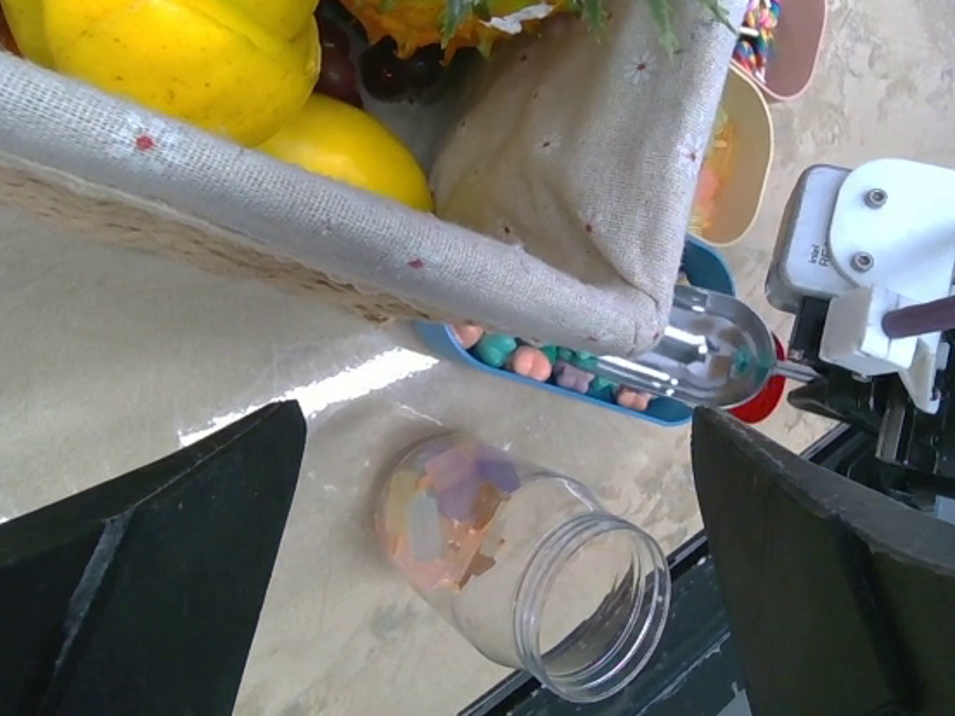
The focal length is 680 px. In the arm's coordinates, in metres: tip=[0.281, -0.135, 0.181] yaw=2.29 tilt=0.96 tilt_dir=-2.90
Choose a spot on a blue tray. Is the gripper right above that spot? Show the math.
Blue tray: at (703, 267)
Spot straight below the gripper: (292, 353)
Gap right in the picture ≈ 0.222 m
Gap up in the picture ≈ 0.041 m
Picture right, in the arm's axes = (cos(yaw), sin(yaw)) = (cos(2.29), sin(2.29)) = (-0.659, 0.752)
Picture up, in the arm's axes = (-sin(yaw), cos(yaw)) = (-0.752, -0.659)
Move = gap right · picture right + gap up · picture up = 0.222 · (-0.659, 0.752) + 0.041 · (-0.752, -0.659) = (-0.177, 0.140) m
Goal = tip + move = (0.281, -0.135) + (-0.177, 0.140) = (0.104, 0.005) m
Distance to move = √((-0.177)² + 0.140²) = 0.226 m
Lined up (within 0.02 m)? 0.226 ≥ 0.02, so no
